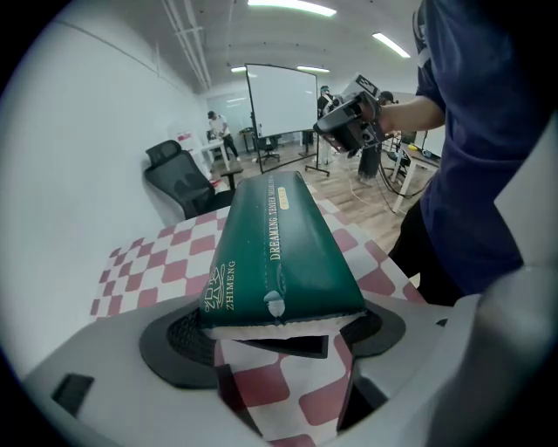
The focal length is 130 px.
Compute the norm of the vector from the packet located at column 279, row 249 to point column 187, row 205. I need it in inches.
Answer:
Approx. 43.0 inches.
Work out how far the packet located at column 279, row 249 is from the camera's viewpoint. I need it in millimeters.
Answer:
Approx. 101 millimeters.
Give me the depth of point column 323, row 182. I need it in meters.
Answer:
Approx. 2.103 meters.
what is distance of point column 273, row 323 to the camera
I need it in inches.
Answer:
Approx. 2.8 inches.
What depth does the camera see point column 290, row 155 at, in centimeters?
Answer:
Approx. 328.3 centimeters.
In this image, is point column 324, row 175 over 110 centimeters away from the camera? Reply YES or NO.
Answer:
YES.
